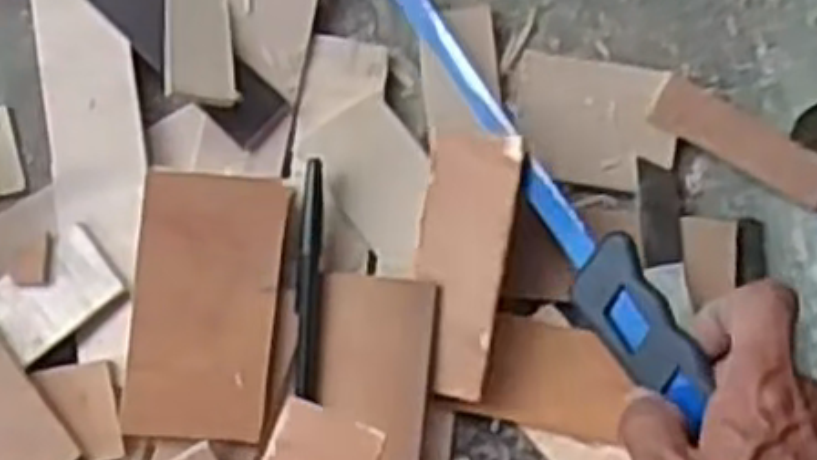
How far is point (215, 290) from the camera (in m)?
0.536
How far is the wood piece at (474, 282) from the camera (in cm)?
53.7
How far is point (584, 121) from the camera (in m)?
0.557
